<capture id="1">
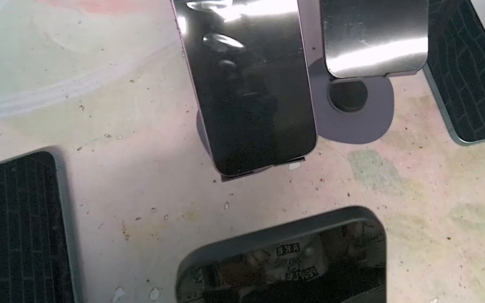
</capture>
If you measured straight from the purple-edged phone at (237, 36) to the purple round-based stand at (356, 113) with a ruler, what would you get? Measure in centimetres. 13.0
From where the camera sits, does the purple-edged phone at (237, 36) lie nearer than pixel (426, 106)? Yep
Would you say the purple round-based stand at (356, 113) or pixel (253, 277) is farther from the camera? purple round-based stand at (356, 113)
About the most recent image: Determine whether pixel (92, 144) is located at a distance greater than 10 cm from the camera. Yep
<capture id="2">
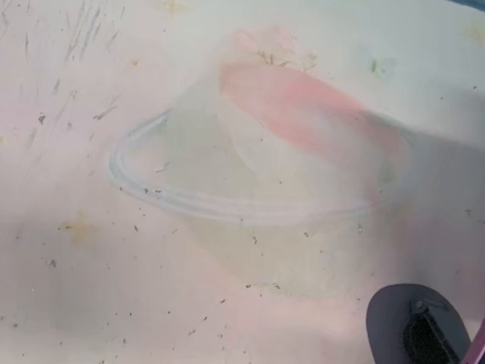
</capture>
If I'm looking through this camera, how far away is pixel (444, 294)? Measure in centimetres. 37.1
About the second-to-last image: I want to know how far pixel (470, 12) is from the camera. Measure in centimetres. 28.9
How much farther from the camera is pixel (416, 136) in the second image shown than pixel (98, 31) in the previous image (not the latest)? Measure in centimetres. 11.1
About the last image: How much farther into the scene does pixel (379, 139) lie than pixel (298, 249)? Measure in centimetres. 8.9
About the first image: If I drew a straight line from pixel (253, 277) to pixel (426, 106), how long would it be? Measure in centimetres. 23.7
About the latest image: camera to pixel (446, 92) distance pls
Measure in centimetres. 48.7
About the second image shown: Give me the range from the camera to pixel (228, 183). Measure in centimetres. 33.5
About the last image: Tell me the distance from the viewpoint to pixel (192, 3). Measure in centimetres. 41.1
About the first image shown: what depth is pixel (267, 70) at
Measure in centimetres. 20.6
